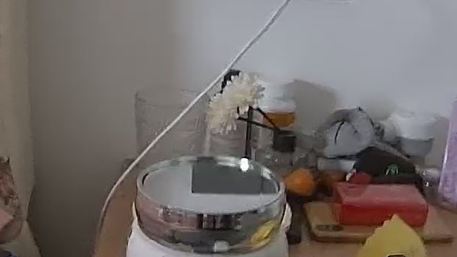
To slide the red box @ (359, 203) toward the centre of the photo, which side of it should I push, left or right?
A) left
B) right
B
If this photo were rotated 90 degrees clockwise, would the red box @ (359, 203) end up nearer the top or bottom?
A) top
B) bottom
B
